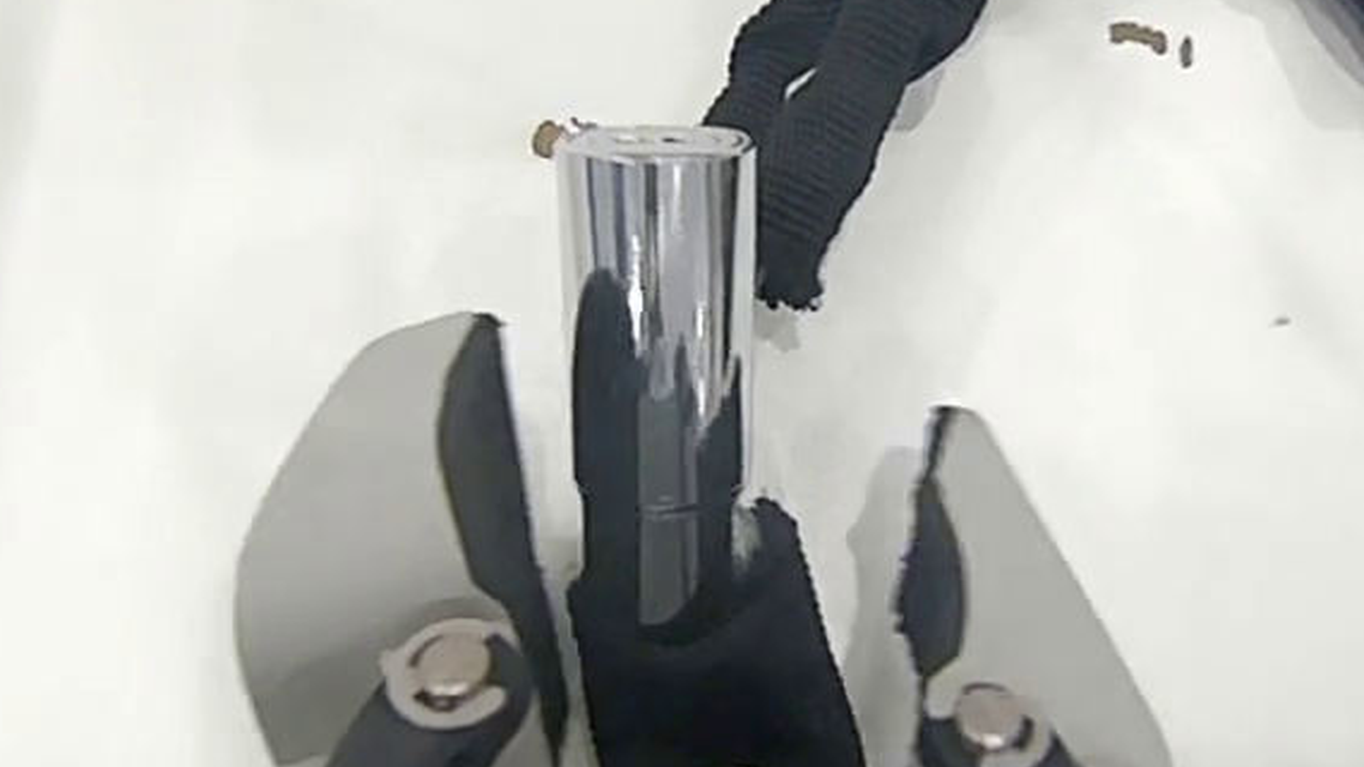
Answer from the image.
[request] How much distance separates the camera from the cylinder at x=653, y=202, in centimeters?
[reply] Looks like 10.4 centimeters.
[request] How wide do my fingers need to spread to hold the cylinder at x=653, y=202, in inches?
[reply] Looks like 0.7 inches.
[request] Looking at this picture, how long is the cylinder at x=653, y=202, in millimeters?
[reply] It measures roughly 48 millimeters.
